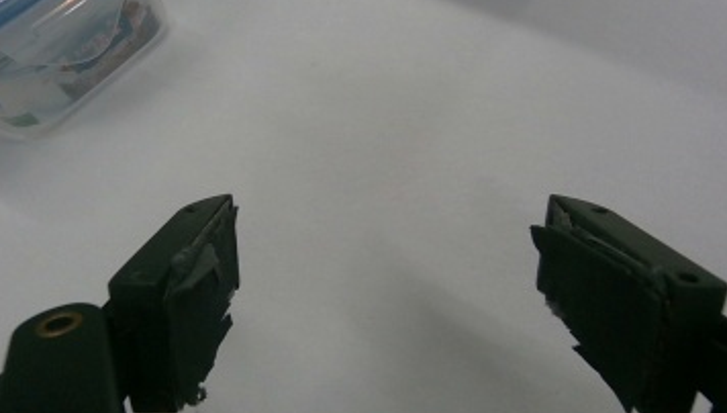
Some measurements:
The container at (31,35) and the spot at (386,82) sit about 5 in from each other.
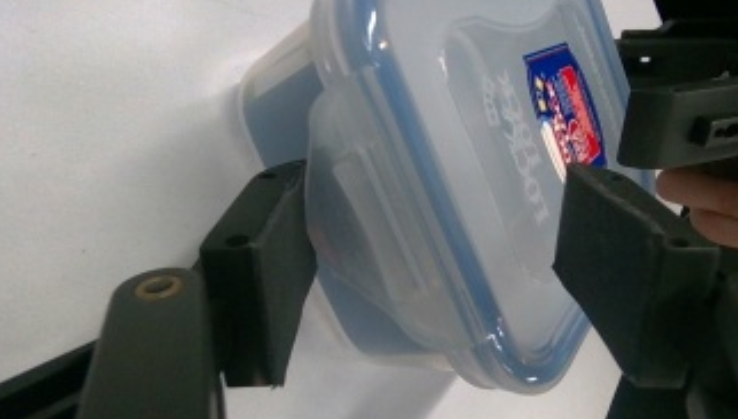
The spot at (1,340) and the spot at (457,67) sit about 3 in from each other.
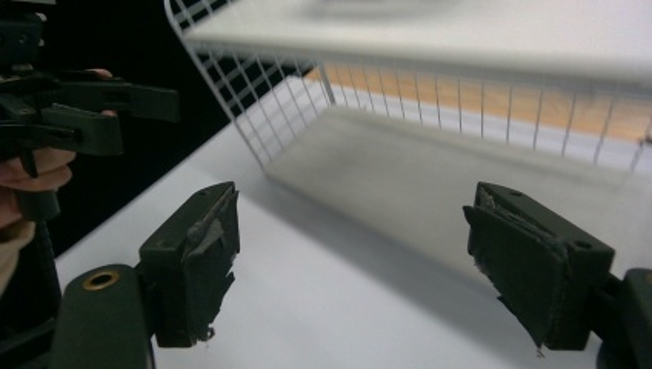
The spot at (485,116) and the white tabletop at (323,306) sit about 11 in from each other.
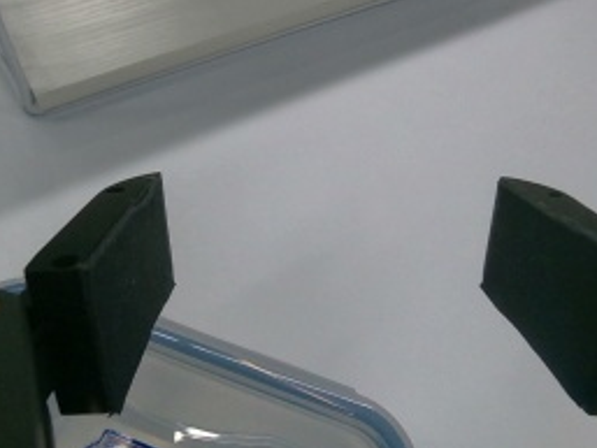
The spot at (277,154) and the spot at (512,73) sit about 6 in from each other.
